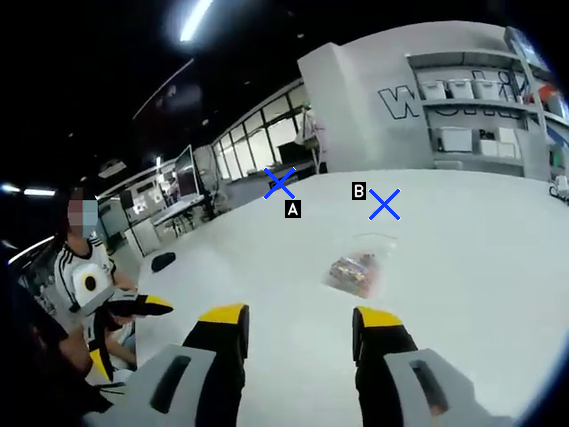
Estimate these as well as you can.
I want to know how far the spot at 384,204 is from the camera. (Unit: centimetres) Around 49.5 cm.
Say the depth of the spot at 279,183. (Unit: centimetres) Around 257.3 cm.
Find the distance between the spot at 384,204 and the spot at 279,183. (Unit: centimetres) Around 218.5 cm.
